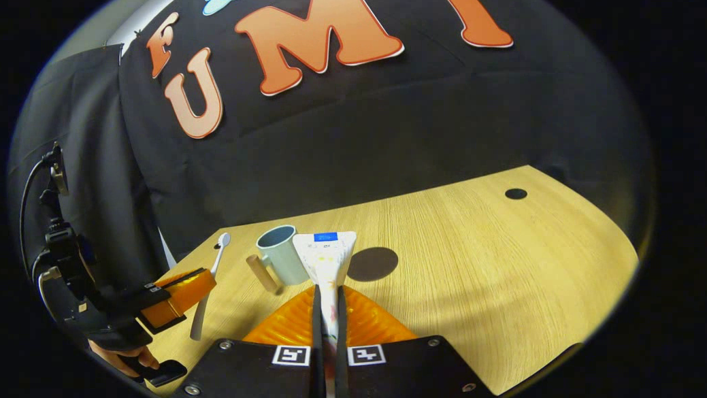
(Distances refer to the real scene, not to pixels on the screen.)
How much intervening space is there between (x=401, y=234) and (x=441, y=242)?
0.252ft

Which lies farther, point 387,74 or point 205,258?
point 205,258

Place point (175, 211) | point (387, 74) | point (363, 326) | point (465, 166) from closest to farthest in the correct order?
point (363, 326) < point (387, 74) < point (465, 166) < point (175, 211)

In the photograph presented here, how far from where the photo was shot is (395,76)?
0.353 metres

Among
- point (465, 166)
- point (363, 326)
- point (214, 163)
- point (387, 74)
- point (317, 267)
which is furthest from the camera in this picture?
point (214, 163)

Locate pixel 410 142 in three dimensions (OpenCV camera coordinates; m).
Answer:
(0.124, -0.134, 0.436)

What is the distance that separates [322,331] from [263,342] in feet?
0.100

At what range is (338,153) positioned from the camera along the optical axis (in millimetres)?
477

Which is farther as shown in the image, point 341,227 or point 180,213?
point 180,213

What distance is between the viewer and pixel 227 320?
24.0 centimetres

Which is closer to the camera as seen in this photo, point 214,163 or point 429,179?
point 429,179

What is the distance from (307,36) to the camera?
0.317m

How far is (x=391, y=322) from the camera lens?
95 mm

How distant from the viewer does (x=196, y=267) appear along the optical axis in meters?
0.429

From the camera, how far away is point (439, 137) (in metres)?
0.417

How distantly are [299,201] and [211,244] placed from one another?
327mm

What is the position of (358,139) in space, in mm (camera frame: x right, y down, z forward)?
(12, -145, 450)

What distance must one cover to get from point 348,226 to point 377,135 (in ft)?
0.731

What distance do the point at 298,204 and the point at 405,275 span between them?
0.391 meters

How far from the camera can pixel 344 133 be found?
44.6 cm

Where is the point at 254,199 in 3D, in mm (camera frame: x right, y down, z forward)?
(-290, 4, 594)

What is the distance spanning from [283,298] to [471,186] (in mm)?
445

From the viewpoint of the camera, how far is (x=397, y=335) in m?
0.082
